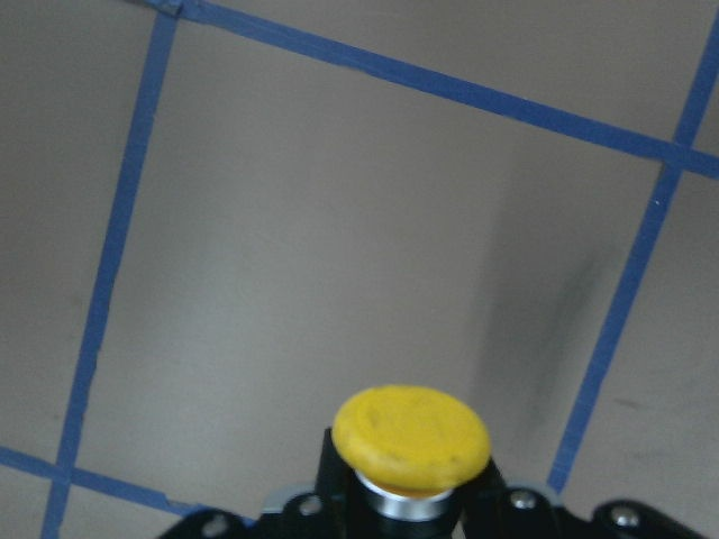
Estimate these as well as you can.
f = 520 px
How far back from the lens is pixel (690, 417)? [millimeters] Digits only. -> 257
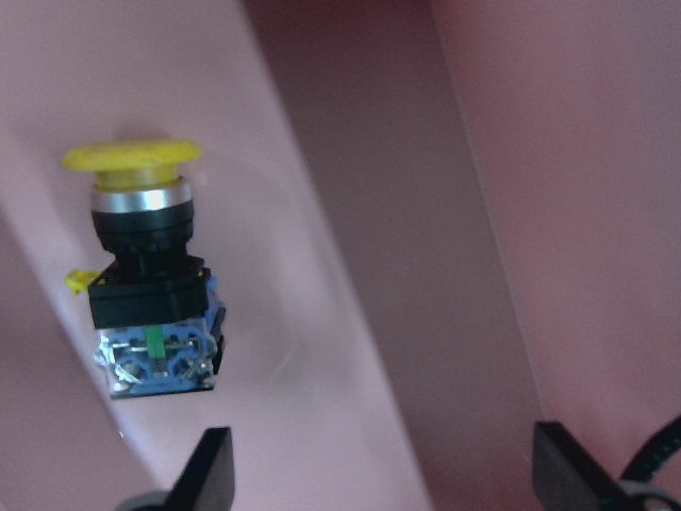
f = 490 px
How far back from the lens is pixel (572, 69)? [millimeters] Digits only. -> 123
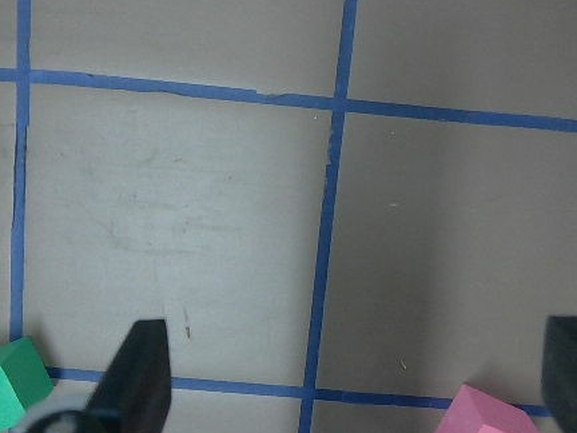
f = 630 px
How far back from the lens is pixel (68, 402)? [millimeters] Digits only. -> 517
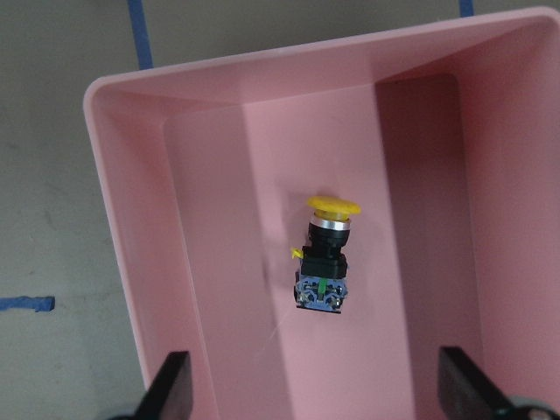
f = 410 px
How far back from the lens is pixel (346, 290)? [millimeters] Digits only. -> 283
